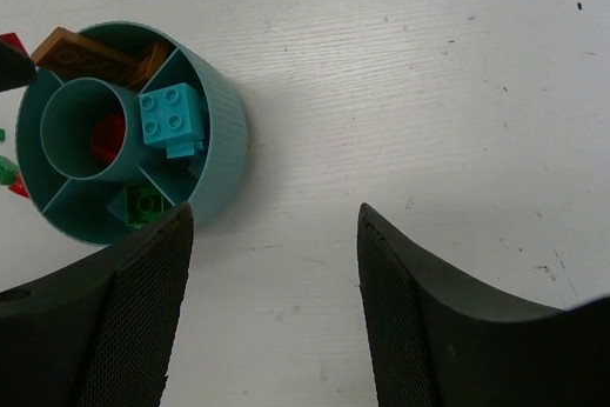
(1) Determine the distance from the blue brick @ <171, 108> to the green lego @ <4, 169>. Use millimetres.
Solution: In the real scene, the blue brick @ <171, 108> and the green lego @ <4, 169> are separated by 243 mm, point to point.
(2) width of the blue brick @ <171, 108> (millimetres)?
Solution: Side to side, the width of the blue brick @ <171, 108> is about 35 mm.
